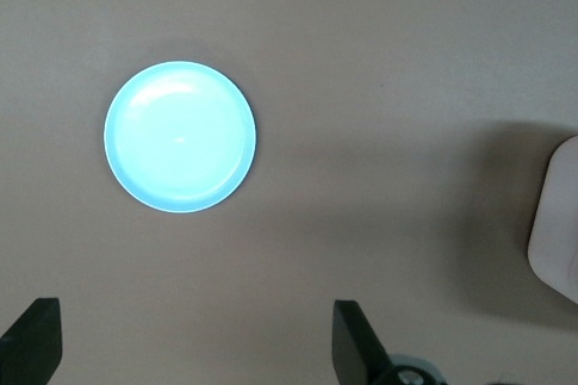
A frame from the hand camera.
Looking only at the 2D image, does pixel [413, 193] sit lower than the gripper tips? no
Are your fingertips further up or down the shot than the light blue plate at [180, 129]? down
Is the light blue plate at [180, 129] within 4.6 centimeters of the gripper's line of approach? no
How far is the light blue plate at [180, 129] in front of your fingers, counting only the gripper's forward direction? roughly 41.8 centimeters
